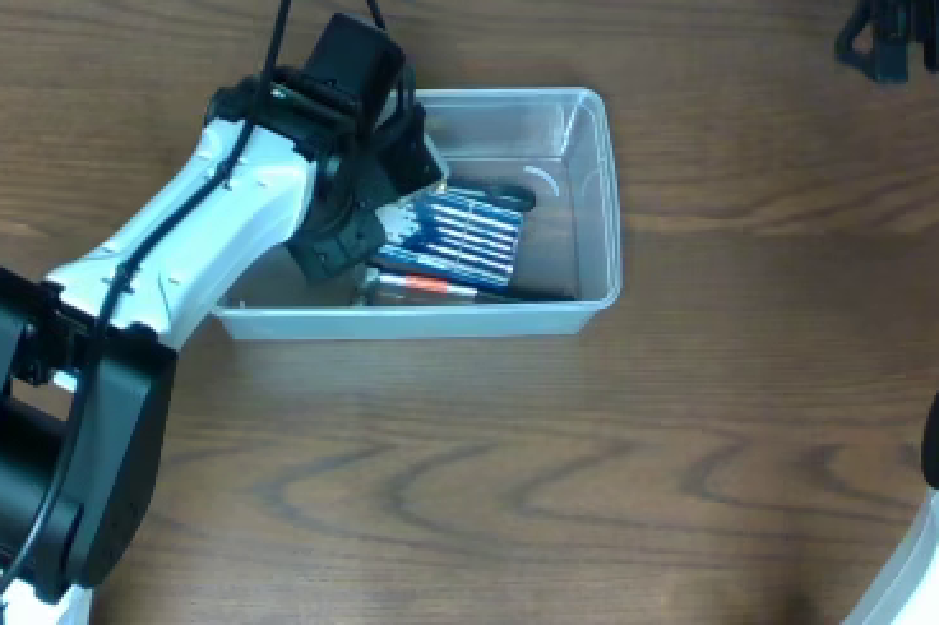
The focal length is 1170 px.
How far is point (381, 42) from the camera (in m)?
0.713
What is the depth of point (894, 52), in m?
0.688
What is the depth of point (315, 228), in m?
0.771
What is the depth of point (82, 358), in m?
0.517
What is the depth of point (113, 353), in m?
0.485
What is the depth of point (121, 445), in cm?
48.4
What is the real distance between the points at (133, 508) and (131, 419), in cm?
7.7
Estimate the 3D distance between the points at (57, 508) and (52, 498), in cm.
0.5
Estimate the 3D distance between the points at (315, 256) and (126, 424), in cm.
35.9
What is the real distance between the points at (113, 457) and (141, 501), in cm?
6.7
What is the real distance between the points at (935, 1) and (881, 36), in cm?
3.3
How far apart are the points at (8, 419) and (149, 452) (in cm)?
6.5
